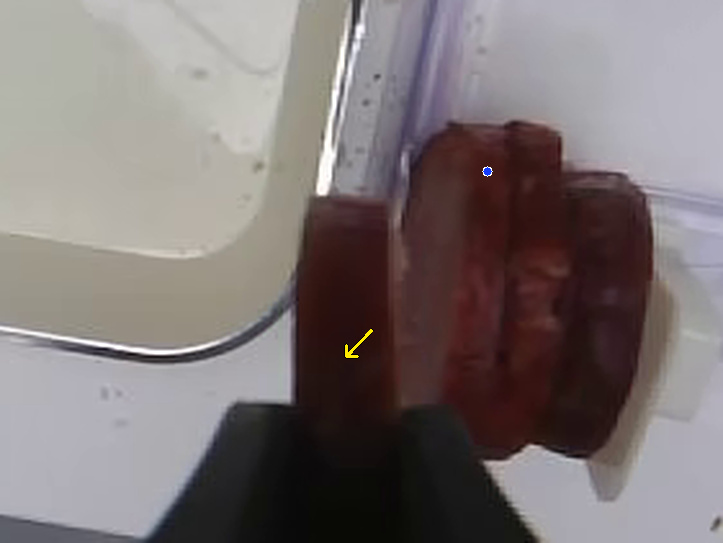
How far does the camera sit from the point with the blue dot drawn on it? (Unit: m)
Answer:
about 0.203 meters
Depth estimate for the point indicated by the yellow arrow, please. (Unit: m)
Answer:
about 0.111 meters
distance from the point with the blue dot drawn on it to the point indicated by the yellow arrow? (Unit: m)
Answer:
about 0.098 meters
